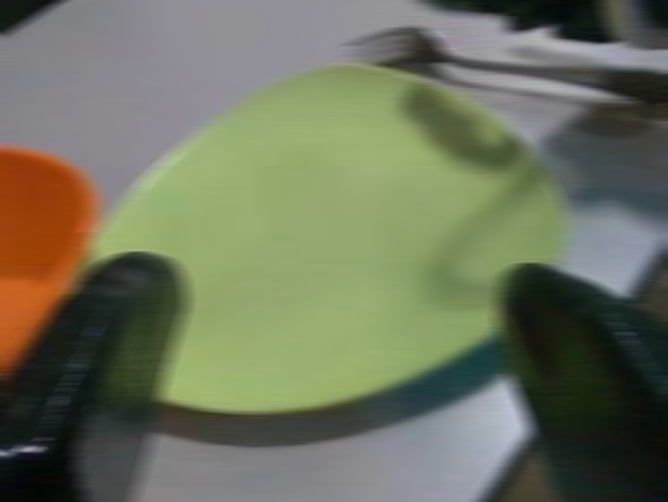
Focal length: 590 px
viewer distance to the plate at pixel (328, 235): 0.27 m.
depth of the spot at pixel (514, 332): 0.10 m.
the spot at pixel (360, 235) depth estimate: 0.26 m.
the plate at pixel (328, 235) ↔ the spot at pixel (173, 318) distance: 0.17 m.
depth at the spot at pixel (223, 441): 0.21 m.
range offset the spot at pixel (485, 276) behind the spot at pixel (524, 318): 0.13 m.
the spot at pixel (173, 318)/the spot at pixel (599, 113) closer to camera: The spot at pixel (173, 318).
